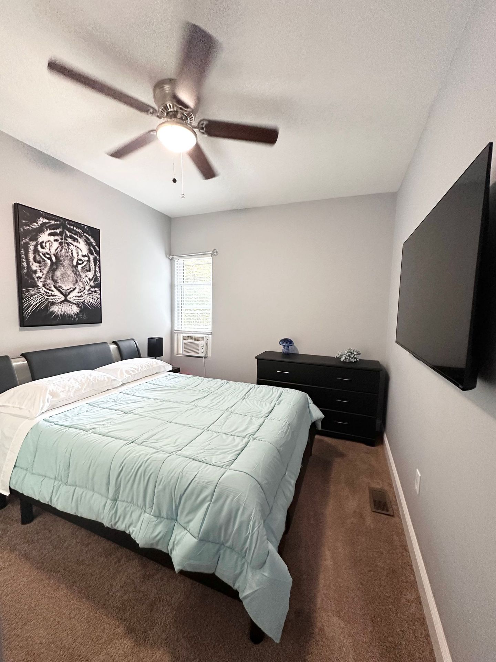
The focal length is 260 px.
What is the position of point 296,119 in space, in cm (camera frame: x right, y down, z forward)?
(35, -155, 190)

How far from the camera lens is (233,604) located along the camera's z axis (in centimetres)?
130

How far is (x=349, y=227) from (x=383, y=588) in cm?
327

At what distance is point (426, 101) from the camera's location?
170cm

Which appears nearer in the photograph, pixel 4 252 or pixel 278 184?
pixel 4 252

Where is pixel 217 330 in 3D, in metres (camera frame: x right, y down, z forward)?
(-0.47, -0.01, 4.01)

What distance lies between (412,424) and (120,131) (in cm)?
316

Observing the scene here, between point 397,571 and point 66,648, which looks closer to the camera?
point 66,648

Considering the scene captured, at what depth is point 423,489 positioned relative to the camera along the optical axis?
4.78ft

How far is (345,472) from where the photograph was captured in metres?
2.36

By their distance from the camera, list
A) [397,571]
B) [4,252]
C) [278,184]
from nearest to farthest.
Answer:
[397,571] < [4,252] < [278,184]

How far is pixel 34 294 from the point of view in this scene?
2396 millimetres

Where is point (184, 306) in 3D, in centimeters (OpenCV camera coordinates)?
(-103, -40, 423)

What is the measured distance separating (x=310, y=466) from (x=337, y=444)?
0.58 m

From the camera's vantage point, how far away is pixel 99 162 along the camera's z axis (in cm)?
257

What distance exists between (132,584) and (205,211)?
396cm

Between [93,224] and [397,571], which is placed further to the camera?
[93,224]

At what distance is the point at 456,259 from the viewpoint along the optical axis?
1010 millimetres

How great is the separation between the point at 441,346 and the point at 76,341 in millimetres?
3188

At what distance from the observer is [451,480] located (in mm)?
1117

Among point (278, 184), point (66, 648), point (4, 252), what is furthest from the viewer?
point (278, 184)

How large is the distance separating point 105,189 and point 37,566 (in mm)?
3394

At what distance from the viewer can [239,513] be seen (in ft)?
3.64
